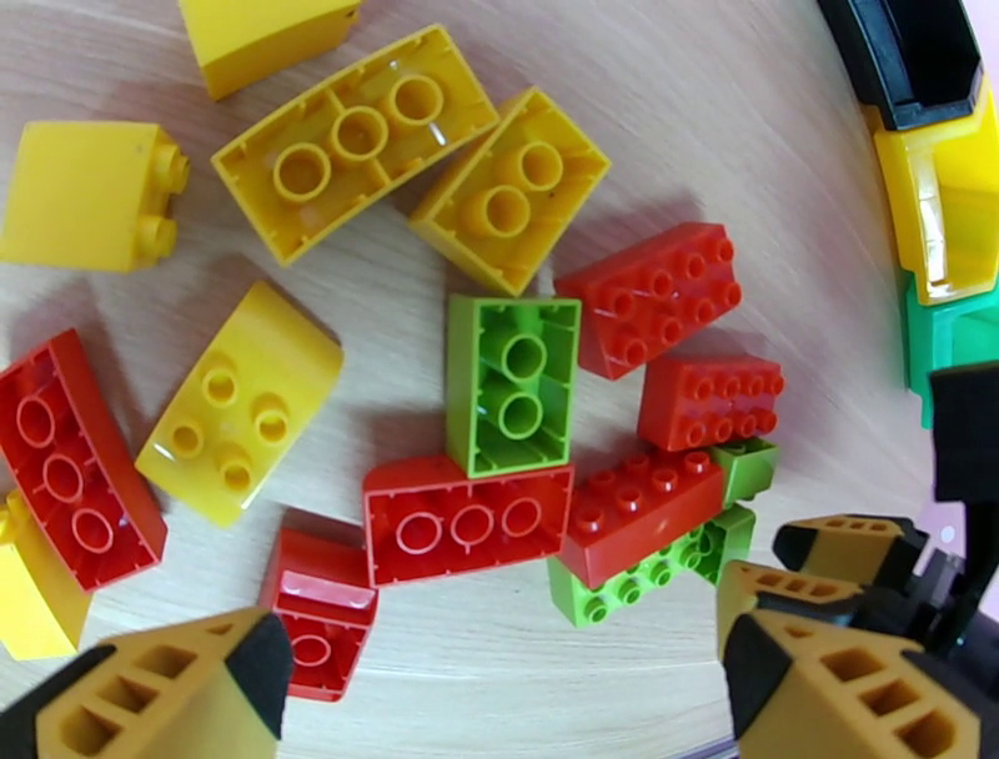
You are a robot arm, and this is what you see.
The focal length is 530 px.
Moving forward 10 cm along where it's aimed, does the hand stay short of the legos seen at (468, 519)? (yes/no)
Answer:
no
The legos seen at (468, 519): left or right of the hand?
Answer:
left
